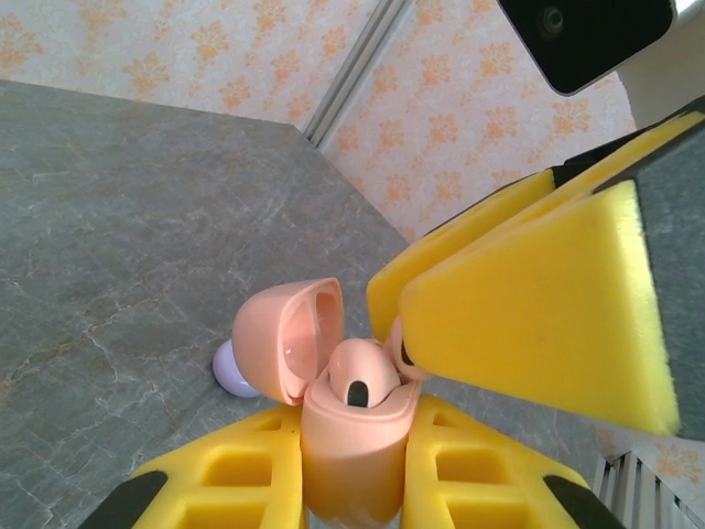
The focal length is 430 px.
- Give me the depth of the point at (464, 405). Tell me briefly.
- About 18.6 inches from the camera.
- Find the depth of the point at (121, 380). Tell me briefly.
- 11.2 inches from the camera.
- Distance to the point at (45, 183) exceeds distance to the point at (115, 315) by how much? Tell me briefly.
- 2.1 inches behind.
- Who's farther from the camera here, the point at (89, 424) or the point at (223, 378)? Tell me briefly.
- The point at (223, 378).
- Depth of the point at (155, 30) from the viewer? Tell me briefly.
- About 20.1 inches.
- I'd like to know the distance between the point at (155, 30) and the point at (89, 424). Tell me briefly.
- Roughly 18.1 inches in a straight line.
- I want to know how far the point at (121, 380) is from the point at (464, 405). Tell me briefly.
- ~13.5 inches
